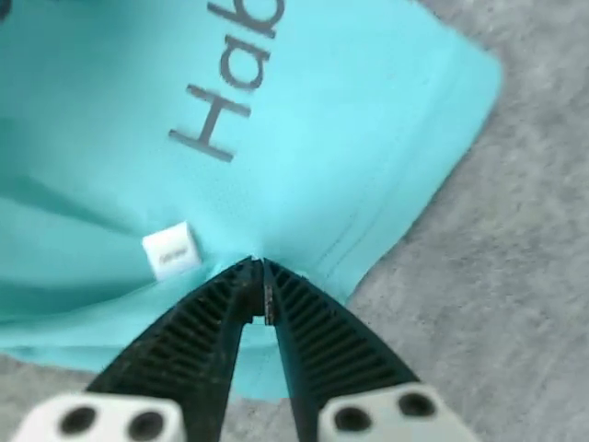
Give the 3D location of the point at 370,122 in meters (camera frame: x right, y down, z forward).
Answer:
(0.026, -0.029, 0.133)

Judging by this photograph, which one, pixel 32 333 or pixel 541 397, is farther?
pixel 541 397

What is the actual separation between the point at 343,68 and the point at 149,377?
0.328 feet

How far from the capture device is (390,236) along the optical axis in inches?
5.75

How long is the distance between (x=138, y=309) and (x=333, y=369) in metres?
0.083

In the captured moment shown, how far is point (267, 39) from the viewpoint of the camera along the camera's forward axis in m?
0.128

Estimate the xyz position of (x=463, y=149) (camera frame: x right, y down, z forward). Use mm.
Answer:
(57, -21, 138)

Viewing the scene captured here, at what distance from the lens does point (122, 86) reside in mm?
129

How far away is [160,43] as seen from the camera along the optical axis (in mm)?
127

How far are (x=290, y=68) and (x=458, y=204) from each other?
74 mm

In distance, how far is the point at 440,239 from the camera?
150 millimetres

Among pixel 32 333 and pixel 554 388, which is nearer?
pixel 32 333

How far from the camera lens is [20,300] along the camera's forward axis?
14.4 centimetres

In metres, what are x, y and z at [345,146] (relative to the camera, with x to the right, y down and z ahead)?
(0.018, -0.022, 0.135)

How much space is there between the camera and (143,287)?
0.147 meters

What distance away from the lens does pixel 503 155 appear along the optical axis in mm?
141

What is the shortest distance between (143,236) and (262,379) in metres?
0.073

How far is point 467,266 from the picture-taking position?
6.07 inches

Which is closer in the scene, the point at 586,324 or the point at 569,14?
the point at 569,14

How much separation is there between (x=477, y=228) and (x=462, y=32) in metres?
0.066

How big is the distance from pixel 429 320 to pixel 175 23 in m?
0.137
